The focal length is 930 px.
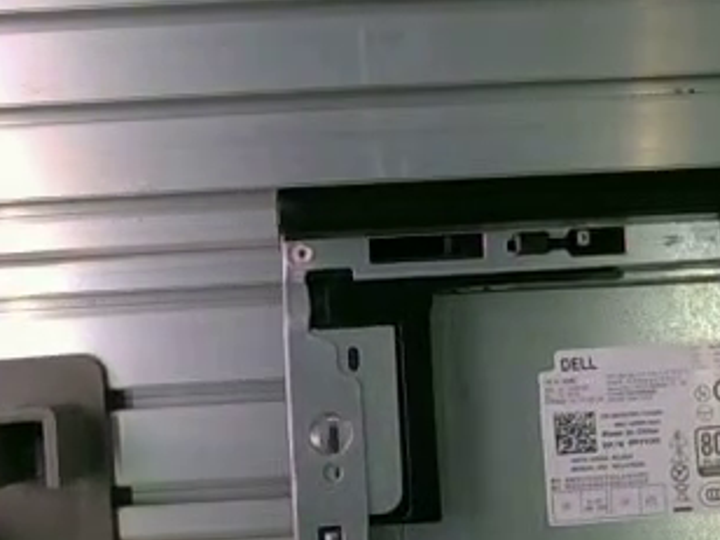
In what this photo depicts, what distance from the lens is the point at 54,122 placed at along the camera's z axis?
1.253 ft

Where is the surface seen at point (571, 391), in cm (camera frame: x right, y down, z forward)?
(5.1, 3.0, 22.6)

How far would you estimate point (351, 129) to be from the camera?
390 mm

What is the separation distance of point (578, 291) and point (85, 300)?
221 mm

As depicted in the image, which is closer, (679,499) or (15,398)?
(679,499)

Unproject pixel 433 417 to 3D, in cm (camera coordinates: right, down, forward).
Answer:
(1.7, 3.4, 21.3)

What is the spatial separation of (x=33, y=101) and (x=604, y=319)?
0.261 m

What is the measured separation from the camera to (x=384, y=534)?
21.9 cm

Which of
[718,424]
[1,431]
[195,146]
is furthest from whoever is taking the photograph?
[195,146]

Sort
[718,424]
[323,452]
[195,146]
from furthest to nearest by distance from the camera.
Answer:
[195,146] > [718,424] > [323,452]

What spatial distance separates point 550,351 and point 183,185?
0.667ft

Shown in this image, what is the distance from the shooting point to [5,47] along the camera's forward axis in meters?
0.384

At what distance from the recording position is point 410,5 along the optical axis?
397 mm

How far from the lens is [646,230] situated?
222 millimetres

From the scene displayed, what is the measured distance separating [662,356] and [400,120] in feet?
0.628

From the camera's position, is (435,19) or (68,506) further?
(435,19)

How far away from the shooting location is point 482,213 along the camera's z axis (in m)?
0.218

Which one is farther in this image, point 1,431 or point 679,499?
point 1,431

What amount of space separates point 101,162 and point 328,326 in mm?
204

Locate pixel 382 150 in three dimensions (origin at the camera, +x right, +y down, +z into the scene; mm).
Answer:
(9, -49, 390)

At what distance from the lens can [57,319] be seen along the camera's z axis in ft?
1.225

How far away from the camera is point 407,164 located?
390 millimetres

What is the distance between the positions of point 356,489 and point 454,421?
0.103ft
